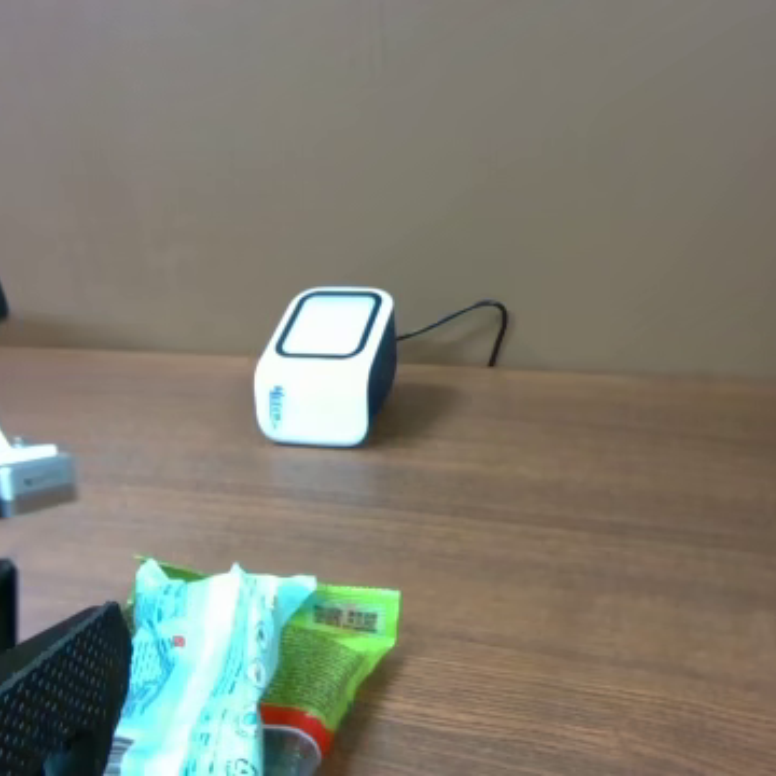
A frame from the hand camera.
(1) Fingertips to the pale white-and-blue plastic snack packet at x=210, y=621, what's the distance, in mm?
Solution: about 229 mm
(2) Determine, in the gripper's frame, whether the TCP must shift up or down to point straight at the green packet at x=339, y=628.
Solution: down
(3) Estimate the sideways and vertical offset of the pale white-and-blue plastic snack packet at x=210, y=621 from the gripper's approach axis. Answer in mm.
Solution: 107 mm left and 137 mm down
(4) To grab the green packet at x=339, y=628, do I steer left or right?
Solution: left
